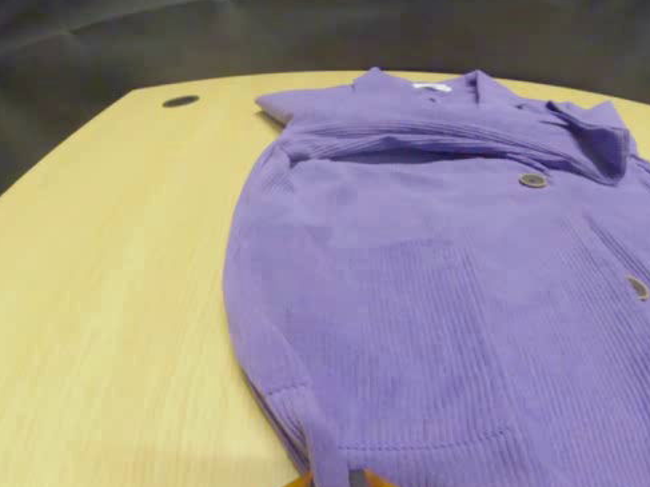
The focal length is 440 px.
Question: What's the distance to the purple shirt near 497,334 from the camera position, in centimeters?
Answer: 20.2

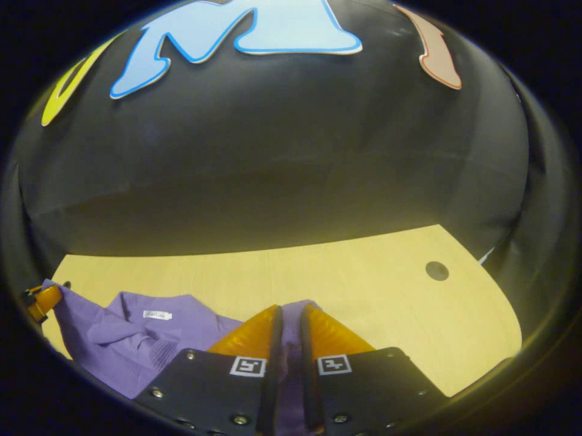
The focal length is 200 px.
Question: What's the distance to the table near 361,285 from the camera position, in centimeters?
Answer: 25.9

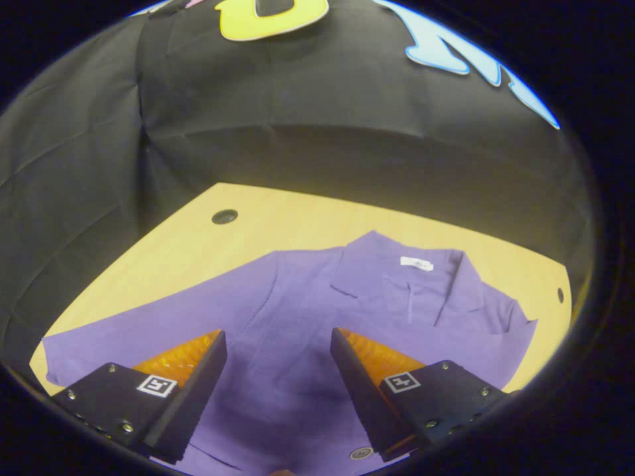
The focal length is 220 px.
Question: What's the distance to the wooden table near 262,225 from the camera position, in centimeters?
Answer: 34.5

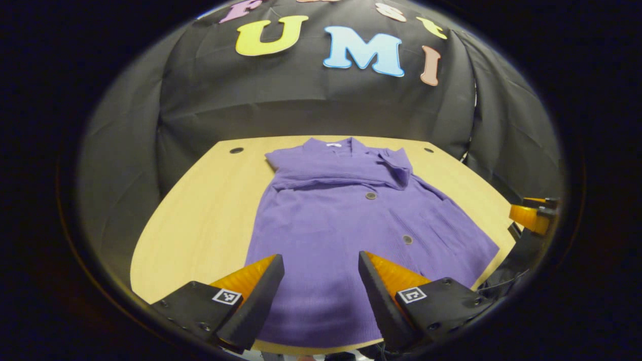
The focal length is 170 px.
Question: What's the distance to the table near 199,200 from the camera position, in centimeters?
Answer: 30.8

